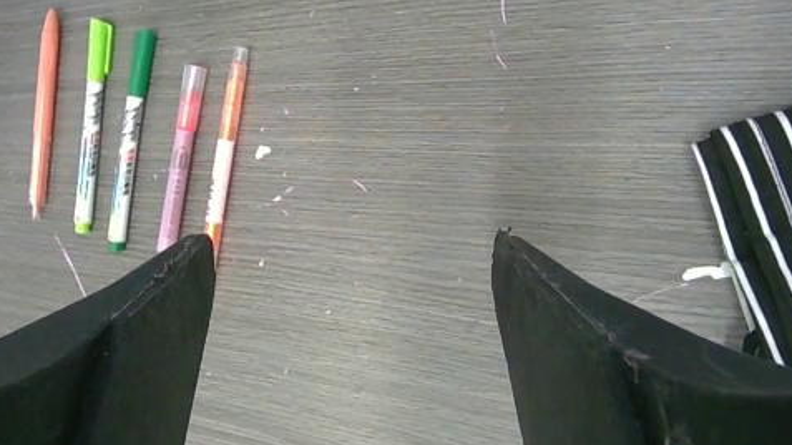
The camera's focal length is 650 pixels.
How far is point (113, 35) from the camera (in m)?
0.426
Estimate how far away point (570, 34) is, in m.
0.294
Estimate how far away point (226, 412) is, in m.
0.378
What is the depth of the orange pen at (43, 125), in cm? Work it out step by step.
Real size ~ 14.3 cm
Edge pixels: (36, 218), (52, 11)
Size in pixels = sqrt((52 - 36)**2 + (218 - 11)**2) = 208 px
Distance from the camera = focal length * real size / size in pixels = 650 * 14.3 / 208 = 44.7 cm
